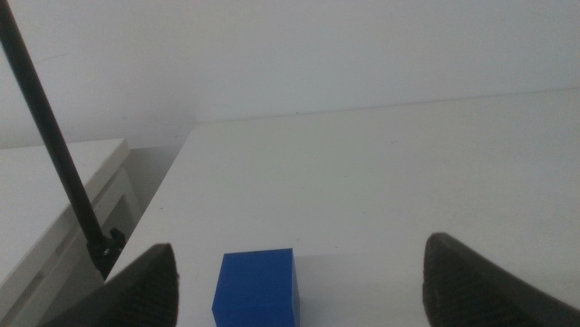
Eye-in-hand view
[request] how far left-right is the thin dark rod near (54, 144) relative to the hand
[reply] 252 millimetres left, approximately.
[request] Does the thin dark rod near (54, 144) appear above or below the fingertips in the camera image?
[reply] In the camera image, the thin dark rod near (54, 144) is above the fingertips.
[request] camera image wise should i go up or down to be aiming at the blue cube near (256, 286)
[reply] Down, as the camera sees it.
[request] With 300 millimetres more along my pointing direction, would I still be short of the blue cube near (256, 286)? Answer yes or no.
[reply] No.
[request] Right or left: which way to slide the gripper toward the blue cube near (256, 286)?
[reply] Looks like left.
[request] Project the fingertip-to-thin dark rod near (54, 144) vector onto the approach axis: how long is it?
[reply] 316 millimetres forward.
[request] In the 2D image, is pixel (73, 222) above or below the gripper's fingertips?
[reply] In the 2D image, pixel (73, 222) is above the gripper's fingertips.
